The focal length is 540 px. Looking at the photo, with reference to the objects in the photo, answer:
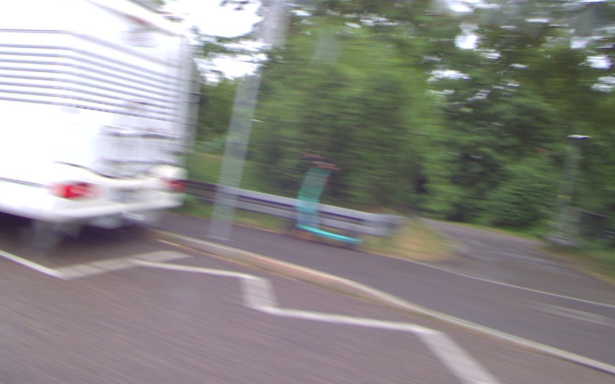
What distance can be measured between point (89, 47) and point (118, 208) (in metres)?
1.77

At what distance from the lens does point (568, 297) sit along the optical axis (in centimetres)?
707

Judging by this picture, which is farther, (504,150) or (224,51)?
(504,150)

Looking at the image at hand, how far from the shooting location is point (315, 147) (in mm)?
9409

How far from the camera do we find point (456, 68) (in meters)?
11.2

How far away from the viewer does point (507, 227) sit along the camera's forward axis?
23.6 m

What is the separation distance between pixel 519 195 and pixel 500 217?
3.83 ft

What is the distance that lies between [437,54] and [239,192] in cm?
570

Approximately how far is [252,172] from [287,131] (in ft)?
4.18

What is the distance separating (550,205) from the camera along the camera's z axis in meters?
23.3

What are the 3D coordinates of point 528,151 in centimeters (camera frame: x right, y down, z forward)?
(1063, -194, 2684)

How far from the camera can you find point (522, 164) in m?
26.9

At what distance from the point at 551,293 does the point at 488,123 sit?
2304 centimetres

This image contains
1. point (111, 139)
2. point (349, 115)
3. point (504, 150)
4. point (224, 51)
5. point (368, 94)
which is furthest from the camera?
point (504, 150)

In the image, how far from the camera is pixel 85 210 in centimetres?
549

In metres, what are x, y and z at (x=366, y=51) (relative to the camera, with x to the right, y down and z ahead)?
(1.17, -2.66, 10.55)

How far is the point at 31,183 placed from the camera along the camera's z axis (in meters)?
5.26

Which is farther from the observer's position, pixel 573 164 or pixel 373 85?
pixel 573 164

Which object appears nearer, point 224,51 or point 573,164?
point 224,51

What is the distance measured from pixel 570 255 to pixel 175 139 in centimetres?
926

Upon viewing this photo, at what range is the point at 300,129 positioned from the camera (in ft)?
30.1

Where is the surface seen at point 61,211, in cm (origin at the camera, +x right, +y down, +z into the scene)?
(-246, 19, 521)

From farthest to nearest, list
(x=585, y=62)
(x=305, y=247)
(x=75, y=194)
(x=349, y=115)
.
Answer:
(x=585, y=62), (x=349, y=115), (x=305, y=247), (x=75, y=194)
